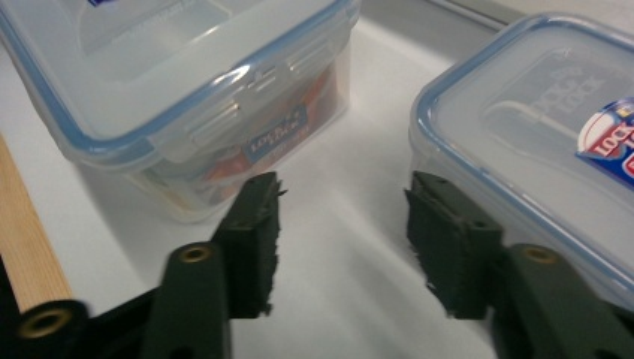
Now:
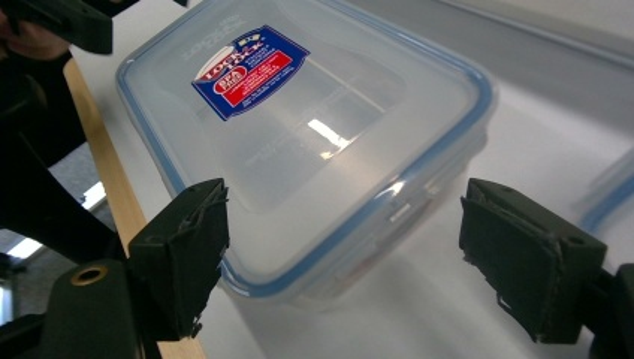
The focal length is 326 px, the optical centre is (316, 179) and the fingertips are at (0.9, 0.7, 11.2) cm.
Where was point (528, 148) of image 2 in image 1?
[402, 83]
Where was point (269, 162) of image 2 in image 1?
[129, 44]
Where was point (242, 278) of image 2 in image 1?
[89, 137]
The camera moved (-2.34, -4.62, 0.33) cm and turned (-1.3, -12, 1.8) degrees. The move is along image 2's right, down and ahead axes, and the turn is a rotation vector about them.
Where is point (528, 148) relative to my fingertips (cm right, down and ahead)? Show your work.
Match in image 1: (402, 83)
Lens distortion: small
With the camera's turn undone = (402, 83) rotated by (1.3, 12, -1.8) degrees = (478, 63)
Parallax in y = 63 - 148 = -85 px
Pixels from centre = 63 - 179 = -116 px
Depth = (focal length * move down - pixels from centre * move ahead) / parallax = (326 * (-4.62) - (-116) * 0.33) / (-85) = (-1506.12 - (-38.28)) / (-85) = -1467.84 / (-85) = 17.3 cm
Right of the camera ≈ 11.4 cm
Down from the camera ≈ -1.6 cm
From the fingertips = (right, down, depth) - fingertips = (11.4, -1.6, 17.3) - (0.9, 0.7, 11.2) = (10.5, -2.3, 6.1) cm
Between the fingers? no
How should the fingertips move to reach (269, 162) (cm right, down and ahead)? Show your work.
Match in image 1: (129, 44)
Lens distortion: small
With the camera's turn undone = (129, 44) rotated by (1.3, 12, -1.8) degrees = (206, 52)
Parallax in y = 52 - 162 = -110 px
Pixels from centre = 52 - 179 = -127 px
Depth = (focal length * move down - pixels from centre * move ahead) / parallax = (326 * (-4.62) - (-127) * 0.33) / (-110) = (-1506.12 - (-41.91)) / (-110) = -1464.21 / (-110) = 13.3 cm
Right of the camera = (x - centre x) * depth / focal length = (269 - 316) * 13.3 / 326 = -1.9 cm
Down from the camera = (y - centre y) * depth / focal length = (162 - 179) * 13.3 / 326 = -0.7 cm
From the fingertips = (right, down, depth) - fingertips = (-1.9, -0.7, 13.3) - (0.9, 0.7, 11.2) = (-2.8, -1.4, 2.1) cm
Between the fingers? no
